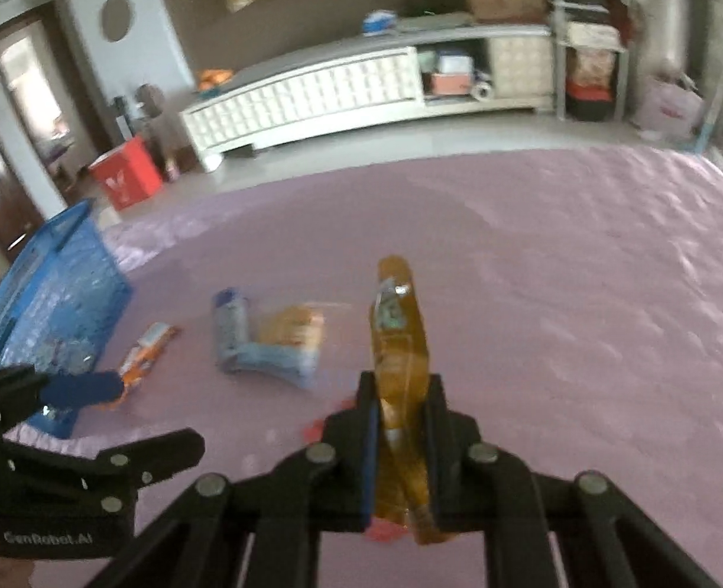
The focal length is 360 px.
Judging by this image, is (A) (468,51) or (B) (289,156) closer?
(A) (468,51)

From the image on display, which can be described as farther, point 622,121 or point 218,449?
point 622,121

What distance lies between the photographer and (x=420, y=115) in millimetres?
1422

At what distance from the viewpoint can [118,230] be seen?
0.547 metres

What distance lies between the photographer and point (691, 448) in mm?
136

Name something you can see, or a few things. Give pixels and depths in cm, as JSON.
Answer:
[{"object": "amber pouch", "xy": [399, 339], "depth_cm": 10.5}]

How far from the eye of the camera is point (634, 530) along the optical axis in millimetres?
45

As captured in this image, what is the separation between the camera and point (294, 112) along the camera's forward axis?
1.478m

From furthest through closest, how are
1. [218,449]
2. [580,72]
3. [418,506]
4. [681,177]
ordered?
[580,72]
[681,177]
[218,449]
[418,506]

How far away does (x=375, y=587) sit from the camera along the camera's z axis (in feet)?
0.492

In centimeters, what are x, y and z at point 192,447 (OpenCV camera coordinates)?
(-7.4, 6.5, 13.4)

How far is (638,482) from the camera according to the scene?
0.461 ft

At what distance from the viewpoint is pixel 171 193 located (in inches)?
68.74

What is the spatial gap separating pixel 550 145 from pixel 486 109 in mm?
365

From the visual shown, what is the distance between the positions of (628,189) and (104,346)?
0.605m

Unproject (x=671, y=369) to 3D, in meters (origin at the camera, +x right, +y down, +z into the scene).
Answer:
(0.206, 0.052, 0.173)

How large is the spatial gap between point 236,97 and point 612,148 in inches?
62.58
